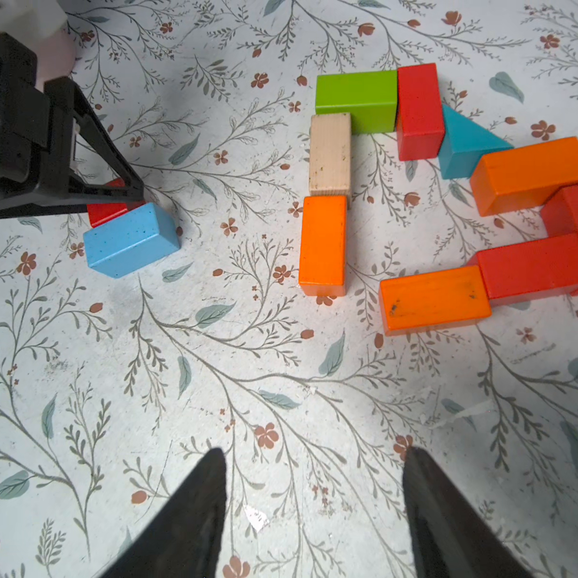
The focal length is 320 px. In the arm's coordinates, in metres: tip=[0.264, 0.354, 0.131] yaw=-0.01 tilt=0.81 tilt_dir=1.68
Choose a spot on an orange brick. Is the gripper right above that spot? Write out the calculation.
Orange brick: pixel (321, 266)
Where the gripper would land: (343, 436)
Offset right in the picture ≈ -0.011 m
Offset up in the picture ≈ 0.096 m
Picture right, in the arm's axes = (cos(yaw), sin(yaw)) = (cos(-0.01), sin(-0.01)) = (1.000, -0.010)
Picture up, in the arm's axes = (-sin(yaw), cos(yaw)) = (0.010, 1.000)
Move = offset right × picture right + offset up × picture up = -0.011 × (1.000, -0.010) + 0.096 × (0.010, 1.000) = (-0.010, 0.096) m
Goal = tip + move = (0.264, 0.354) + (-0.010, 0.096) = (0.254, 0.450) m
Distance to move = √((-0.010)² + 0.096²) = 0.097 m
Lined up (within 0.02 m)? 0.097 ≥ 0.02, so no
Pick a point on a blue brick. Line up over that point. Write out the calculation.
Blue brick: pixel (136, 239)
Where the gripper would land: (343, 436)
Offset right in the picture ≈ -0.143 m
Offset up in the picture ≈ 0.120 m
Picture right, in the arm's axes = (cos(yaw), sin(yaw)) = (cos(-0.01), sin(-0.01)) = (1.000, -0.010)
Picture up, in the arm's axes = (-sin(yaw), cos(yaw)) = (0.010, 1.000)
Move = offset right × picture right + offset up × picture up = -0.143 × (1.000, -0.010) + 0.120 × (0.010, 1.000) = (-0.142, 0.121) m
Goal = tip + move = (0.264, 0.354) + (-0.142, 0.121) = (0.122, 0.475) m
Distance to move = √((-0.142)² + 0.121²) = 0.187 m
Lined up before the move (within 0.02 m)? 0.187 ≥ 0.02, so no
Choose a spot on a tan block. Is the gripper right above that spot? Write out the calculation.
Tan block: pixel (331, 127)
Where the gripper would land: (343, 436)
Offset right in the picture ≈ -0.003 m
Offset up in the picture ≈ 0.195 m
Picture right, in the arm's axes = (cos(yaw), sin(yaw)) = (cos(-0.01), sin(-0.01)) = (1.000, -0.010)
Picture up, in the arm's axes = (-sin(yaw), cos(yaw)) = (0.010, 1.000)
Move = offset right × picture right + offset up × picture up = -0.003 × (1.000, -0.010) + 0.195 × (0.010, 1.000) = (-0.001, 0.195) m
Goal = tip + move = (0.264, 0.354) + (-0.001, 0.195) = (0.263, 0.549) m
Distance to move = √((-0.001)² + 0.195²) = 0.195 m
Lined up (within 0.02 m)? 0.195 ≥ 0.02, so no
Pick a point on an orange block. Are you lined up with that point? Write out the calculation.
Orange block: pixel (518, 177)
Where the gripper would land: (343, 436)
Offset right in the picture ≈ 0.116 m
Offset up in the picture ≈ 0.146 m
Picture right, in the arm's axes = (cos(yaw), sin(yaw)) = (cos(-0.01), sin(-0.01)) = (1.000, -0.010)
Picture up, in the arm's axes = (-sin(yaw), cos(yaw)) = (0.010, 1.000)
Move = offset right × picture right + offset up × picture up = 0.116 × (1.000, -0.010) + 0.146 × (0.010, 1.000) = (0.117, 0.145) m
Goal = tip + move = (0.264, 0.354) + (0.117, 0.145) = (0.381, 0.499) m
Distance to move = √(0.117² + 0.145²) = 0.186 m
Lined up (within 0.02 m)? 0.186 ≥ 0.02, so no
